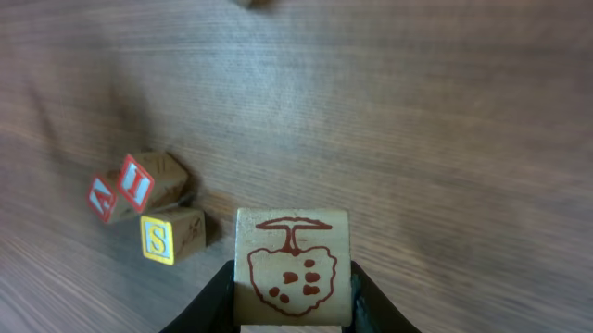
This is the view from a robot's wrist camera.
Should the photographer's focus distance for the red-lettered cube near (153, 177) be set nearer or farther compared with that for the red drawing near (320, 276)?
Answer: Farther
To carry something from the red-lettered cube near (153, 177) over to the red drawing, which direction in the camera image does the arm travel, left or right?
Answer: Right
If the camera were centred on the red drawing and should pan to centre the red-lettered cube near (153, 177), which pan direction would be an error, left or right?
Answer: Right
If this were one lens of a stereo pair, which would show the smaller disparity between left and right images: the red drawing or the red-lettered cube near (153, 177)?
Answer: The red-lettered cube
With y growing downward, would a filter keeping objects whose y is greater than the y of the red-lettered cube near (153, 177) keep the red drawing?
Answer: Yes
